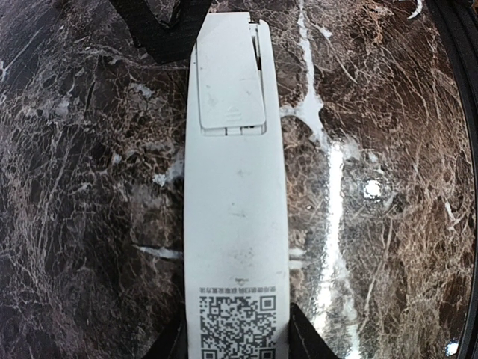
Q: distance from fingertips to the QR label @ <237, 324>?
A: The separation between the fingertips and the QR label @ <237, 324> measures 0.018 m.
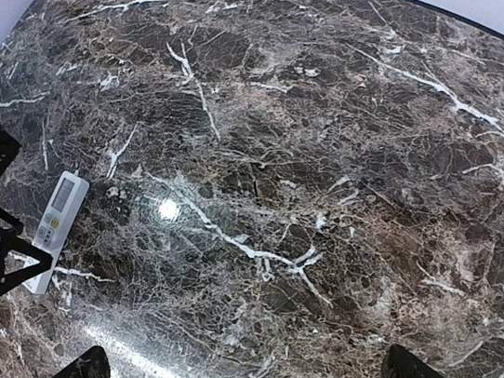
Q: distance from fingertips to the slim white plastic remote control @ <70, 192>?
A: The separation between the fingertips and the slim white plastic remote control @ <70, 192> measures 0.313 m.
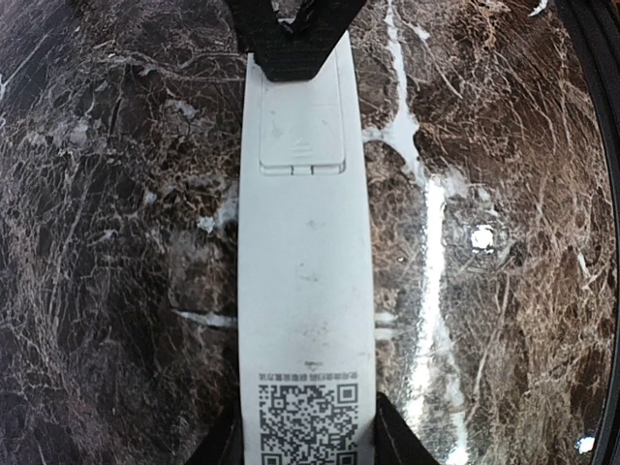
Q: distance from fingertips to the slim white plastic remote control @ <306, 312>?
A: The separation between the fingertips and the slim white plastic remote control @ <306, 312> measures 0.036 m.
